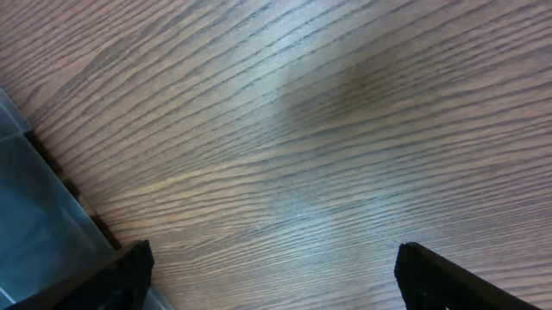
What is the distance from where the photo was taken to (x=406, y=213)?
232mm

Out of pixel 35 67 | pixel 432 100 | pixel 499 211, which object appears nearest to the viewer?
pixel 432 100

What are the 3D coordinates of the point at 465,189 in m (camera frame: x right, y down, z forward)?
(0.149, 0.027, 0.215)

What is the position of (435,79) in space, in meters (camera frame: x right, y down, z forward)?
(0.111, -0.051, 0.191)

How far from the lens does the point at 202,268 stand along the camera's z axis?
29.6 centimetres

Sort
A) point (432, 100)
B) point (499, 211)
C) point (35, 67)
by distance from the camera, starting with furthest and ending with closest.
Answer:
point (35, 67) → point (499, 211) → point (432, 100)

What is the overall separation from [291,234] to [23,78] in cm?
27.8

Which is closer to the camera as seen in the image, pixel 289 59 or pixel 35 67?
pixel 289 59

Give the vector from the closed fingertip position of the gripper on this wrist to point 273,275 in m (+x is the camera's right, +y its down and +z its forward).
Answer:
(0.001, 0.089, 0.188)

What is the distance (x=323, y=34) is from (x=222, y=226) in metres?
0.19

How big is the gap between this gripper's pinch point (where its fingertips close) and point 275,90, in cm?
14.4

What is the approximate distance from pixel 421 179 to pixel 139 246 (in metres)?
0.20

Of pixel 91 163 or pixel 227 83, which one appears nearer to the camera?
pixel 227 83

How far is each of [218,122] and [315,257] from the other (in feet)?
0.50

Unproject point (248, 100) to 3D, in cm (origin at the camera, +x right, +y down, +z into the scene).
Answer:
(-1.9, -4.2, 21.9)

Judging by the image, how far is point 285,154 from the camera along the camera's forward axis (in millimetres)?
231

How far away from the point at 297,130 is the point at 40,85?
0.760 ft

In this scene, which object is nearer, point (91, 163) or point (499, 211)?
point (499, 211)

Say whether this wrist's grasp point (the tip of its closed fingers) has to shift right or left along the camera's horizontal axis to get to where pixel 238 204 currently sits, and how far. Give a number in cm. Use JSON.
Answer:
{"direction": "left", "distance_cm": 3.2}

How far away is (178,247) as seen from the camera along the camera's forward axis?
291 mm

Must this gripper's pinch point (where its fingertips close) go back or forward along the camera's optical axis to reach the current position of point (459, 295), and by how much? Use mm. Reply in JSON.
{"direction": "back", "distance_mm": 31}

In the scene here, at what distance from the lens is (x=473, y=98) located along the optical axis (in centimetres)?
19.1

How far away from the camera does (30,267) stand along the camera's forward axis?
0.727ft

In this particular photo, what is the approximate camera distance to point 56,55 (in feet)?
0.76

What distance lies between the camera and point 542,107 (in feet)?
0.61

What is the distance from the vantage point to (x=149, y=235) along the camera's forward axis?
29.2 cm

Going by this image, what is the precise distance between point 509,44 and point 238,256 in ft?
0.90
